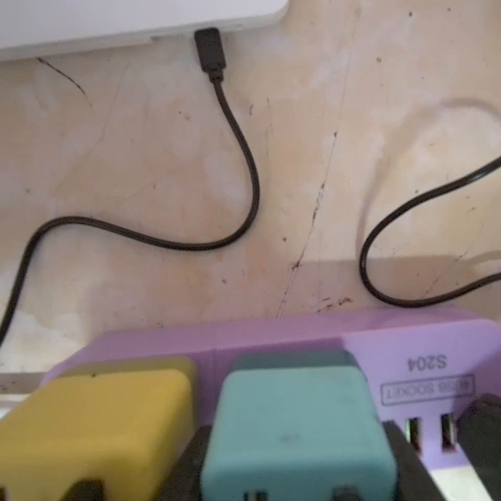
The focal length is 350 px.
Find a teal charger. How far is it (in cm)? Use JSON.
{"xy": [294, 413], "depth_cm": 9.0}
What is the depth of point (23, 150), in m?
0.14
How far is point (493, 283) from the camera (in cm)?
15.4
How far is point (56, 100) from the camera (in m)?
0.14
